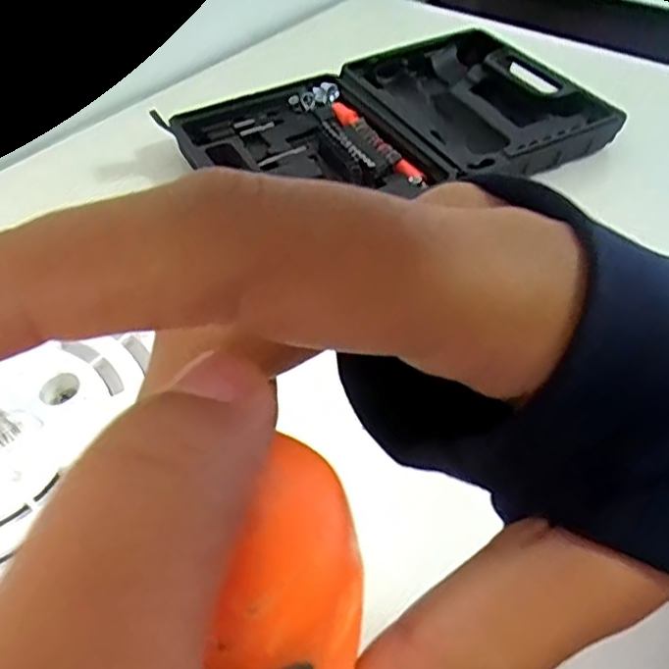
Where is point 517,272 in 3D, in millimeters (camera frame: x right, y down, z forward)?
(21, -7, 71)

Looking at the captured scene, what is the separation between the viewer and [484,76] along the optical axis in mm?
599

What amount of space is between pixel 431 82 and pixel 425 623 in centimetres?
61.2

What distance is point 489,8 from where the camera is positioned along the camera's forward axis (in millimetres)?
965

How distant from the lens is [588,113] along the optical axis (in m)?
0.544

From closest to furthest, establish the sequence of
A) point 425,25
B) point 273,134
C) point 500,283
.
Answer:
point 500,283
point 273,134
point 425,25

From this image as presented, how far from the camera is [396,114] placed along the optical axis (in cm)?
53.9

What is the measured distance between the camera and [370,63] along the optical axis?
61.4 cm

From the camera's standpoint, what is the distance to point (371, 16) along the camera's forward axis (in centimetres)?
82.1

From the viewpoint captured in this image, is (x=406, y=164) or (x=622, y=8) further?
(x=622, y=8)

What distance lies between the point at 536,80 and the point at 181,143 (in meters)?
0.343

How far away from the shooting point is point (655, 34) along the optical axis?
706mm

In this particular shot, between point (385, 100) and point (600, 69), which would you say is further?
point (600, 69)

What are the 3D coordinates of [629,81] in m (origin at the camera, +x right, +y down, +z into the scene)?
(0.329, -0.282, 0.687)

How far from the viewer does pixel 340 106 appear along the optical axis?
57.3cm

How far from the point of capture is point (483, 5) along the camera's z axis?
977 millimetres

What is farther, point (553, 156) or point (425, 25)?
point (425, 25)

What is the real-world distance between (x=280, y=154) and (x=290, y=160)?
1.4 cm

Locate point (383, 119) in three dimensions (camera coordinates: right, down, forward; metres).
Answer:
(0.043, -0.190, 0.543)

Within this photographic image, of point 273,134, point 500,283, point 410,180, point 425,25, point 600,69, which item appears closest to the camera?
point 500,283

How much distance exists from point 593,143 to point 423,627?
531mm

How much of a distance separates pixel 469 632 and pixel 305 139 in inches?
20.27

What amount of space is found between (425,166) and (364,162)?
50 mm
